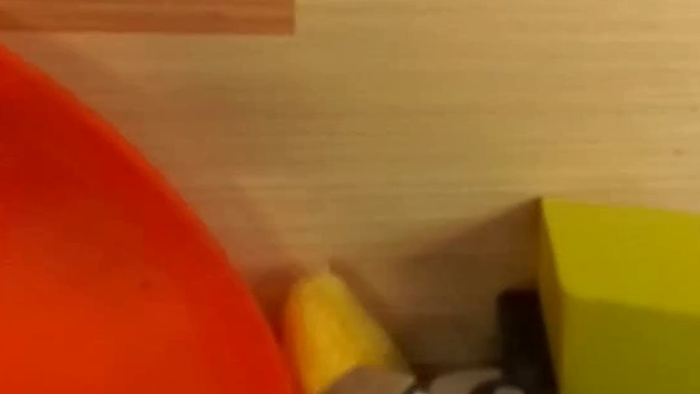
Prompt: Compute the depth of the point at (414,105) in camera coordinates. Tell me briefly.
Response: It's roughly 15.9 cm from the lens.

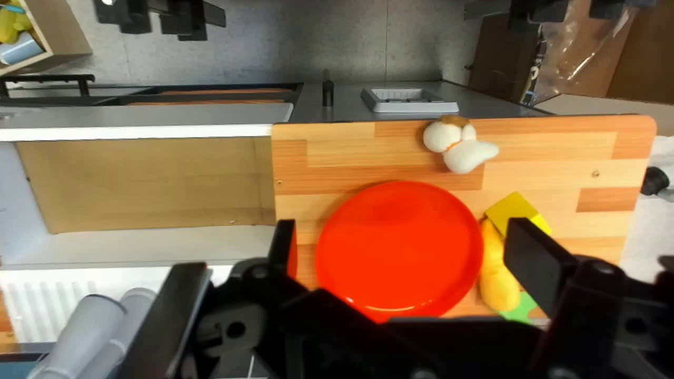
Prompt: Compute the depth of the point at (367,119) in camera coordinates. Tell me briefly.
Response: It's roughly 40.2 cm from the lens.

